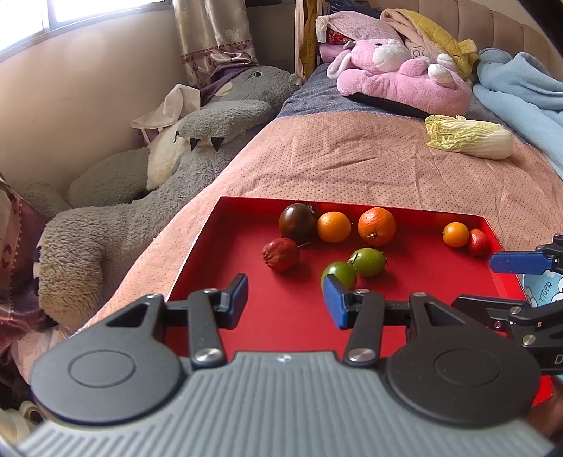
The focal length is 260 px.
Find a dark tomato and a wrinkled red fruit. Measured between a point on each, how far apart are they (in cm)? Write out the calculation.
Dark tomato: pixel (296, 222), depth ≈ 26.0 cm
Wrinkled red fruit: pixel (280, 254), depth ≈ 23.4 cm
Difference in the image plane ≈ 3.2 cm
Depth difference = 26.0 - 23.4 = 2.6 cm
Straight-line distance = sqrt(difference in the image plane^2 + depth difference^2) = sqrt(3.2^2 + 2.6^2) = 4.1 cm
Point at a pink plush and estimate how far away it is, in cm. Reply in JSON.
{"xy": [401, 76], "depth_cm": 52.3}
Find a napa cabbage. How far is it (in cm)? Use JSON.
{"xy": [470, 136], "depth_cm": 40.3}
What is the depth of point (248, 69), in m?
1.189
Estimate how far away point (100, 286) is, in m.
0.471
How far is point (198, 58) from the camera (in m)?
1.216
